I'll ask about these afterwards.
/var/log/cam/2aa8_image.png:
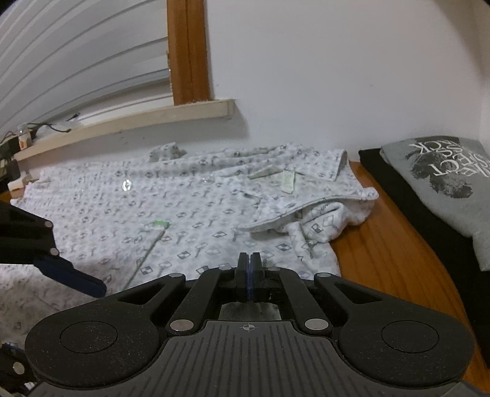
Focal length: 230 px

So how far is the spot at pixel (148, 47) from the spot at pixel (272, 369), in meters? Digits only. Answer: 0.576
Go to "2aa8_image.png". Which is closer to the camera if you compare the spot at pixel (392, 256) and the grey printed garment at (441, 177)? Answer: spot at pixel (392, 256)
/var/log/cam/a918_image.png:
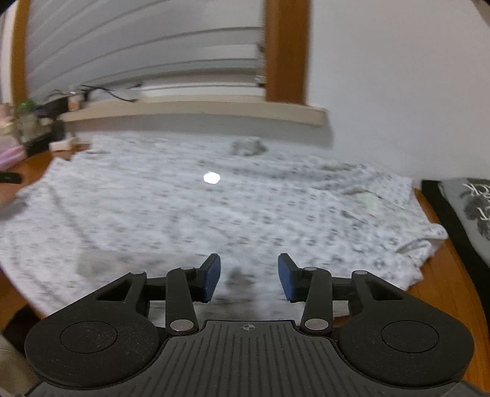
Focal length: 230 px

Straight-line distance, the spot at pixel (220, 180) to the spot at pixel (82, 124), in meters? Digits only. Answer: 0.585
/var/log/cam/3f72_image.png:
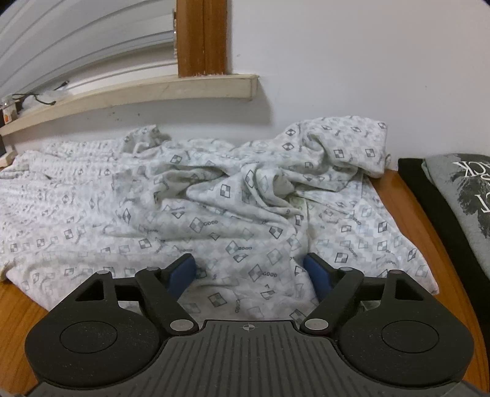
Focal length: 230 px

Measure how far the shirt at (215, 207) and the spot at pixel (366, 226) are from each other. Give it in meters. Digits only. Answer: 0.128
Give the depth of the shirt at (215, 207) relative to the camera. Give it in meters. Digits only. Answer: 0.184
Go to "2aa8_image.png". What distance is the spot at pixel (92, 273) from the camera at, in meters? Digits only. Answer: 0.160
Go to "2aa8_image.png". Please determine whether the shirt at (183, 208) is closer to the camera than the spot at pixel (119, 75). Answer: yes
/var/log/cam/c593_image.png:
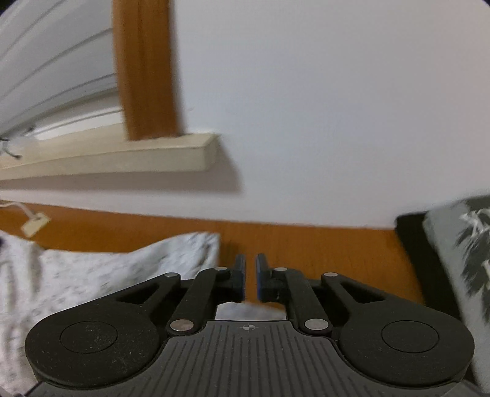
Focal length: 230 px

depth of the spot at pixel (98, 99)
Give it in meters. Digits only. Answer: 0.299
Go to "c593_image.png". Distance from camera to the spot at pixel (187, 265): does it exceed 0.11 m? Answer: yes
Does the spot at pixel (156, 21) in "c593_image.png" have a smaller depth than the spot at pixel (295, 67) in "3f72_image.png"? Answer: yes
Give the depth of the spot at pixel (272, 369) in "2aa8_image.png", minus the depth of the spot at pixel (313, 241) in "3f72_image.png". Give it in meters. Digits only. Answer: -0.130
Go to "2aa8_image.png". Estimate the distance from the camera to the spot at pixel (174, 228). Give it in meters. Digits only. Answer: 0.215
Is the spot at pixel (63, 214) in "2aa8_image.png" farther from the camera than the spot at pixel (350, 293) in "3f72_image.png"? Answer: yes
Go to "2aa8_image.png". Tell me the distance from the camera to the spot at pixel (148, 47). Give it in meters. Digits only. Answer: 0.389
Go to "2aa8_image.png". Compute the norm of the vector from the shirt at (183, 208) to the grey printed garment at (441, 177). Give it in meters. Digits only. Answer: 0.334
